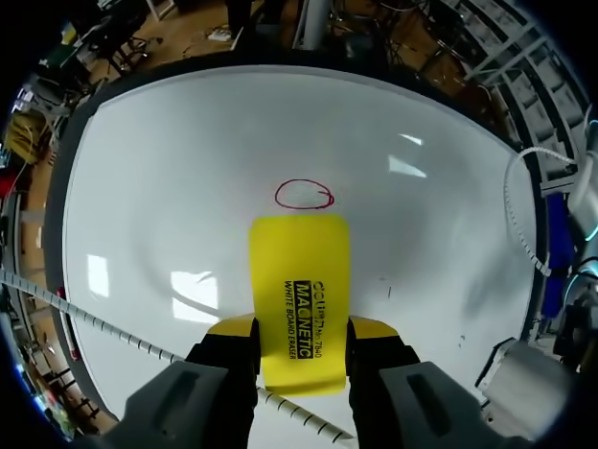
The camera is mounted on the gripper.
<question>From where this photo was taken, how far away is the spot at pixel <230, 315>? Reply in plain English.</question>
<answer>The distance between the lens and the spot at pixel <230, 315> is 15.7 cm.</answer>
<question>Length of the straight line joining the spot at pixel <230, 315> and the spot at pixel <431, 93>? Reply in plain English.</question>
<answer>The distance of the spot at pixel <230, 315> from the spot at pixel <431, 93> is about 36.5 cm.</answer>
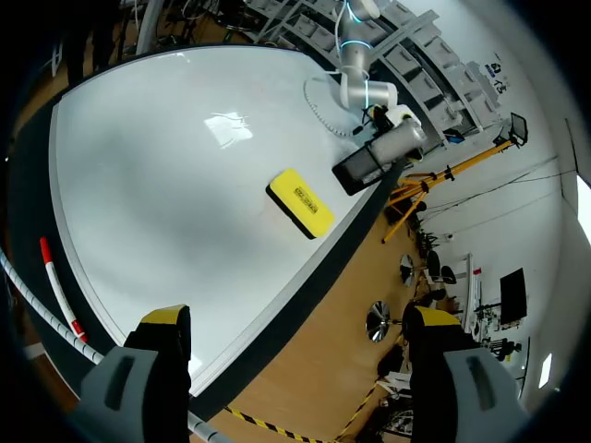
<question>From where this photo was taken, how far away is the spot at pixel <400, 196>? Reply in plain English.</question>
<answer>The distance between the lens and the spot at pixel <400, 196> is 180.1 cm.</answer>
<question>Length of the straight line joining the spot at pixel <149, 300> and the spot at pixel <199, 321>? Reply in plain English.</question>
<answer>The distance of the spot at pixel <149, 300> from the spot at pixel <199, 321> is about 6.3 cm.</answer>
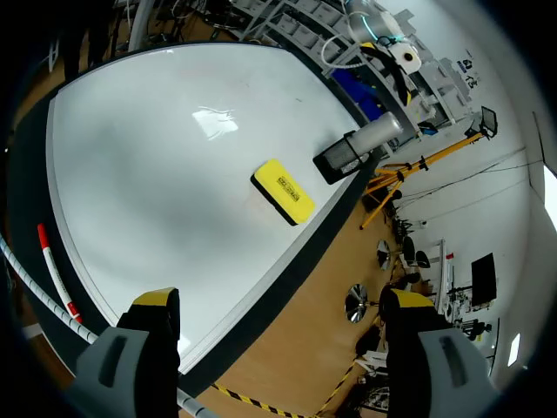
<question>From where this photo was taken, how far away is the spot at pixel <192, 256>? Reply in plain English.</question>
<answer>The distance between the lens and the spot at pixel <192, 256> is 20.3 cm.</answer>
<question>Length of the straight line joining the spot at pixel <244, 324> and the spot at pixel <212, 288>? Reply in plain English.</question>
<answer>The distance of the spot at pixel <244, 324> from the spot at pixel <212, 288> is about 6.6 cm.</answer>
